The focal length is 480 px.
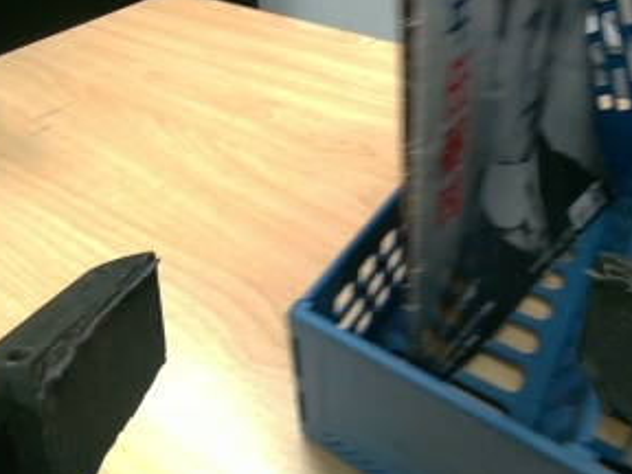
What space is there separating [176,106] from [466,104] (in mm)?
324

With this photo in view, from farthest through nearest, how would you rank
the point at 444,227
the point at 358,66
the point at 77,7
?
1. the point at 77,7
2. the point at 358,66
3. the point at 444,227

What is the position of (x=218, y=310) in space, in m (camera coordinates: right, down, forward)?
(-0.052, 0.040, 0.258)

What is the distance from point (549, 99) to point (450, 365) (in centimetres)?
14.2

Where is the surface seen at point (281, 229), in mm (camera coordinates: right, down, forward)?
(-21, -5, 301)

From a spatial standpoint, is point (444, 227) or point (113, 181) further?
point (113, 181)

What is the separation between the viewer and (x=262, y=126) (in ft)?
1.268

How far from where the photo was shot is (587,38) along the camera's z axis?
253mm

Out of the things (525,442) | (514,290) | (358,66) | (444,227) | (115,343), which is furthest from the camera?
(358,66)

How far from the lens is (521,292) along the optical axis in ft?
0.809

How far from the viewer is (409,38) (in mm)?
111

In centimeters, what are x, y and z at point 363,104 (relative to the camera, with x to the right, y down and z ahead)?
(4.1, -11.4, 40.8)

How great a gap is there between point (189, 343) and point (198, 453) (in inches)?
2.23

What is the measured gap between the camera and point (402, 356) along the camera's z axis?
23.0 cm

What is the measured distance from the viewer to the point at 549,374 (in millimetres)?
217

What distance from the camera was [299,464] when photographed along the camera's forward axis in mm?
199

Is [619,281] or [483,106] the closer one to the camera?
[619,281]

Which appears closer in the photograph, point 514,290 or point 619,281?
point 619,281

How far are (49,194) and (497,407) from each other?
1.028 ft

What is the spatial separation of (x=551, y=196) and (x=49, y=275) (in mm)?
290

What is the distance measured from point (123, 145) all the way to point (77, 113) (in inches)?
2.94

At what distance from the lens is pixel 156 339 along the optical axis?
90 mm

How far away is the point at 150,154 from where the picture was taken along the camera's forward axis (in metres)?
0.363
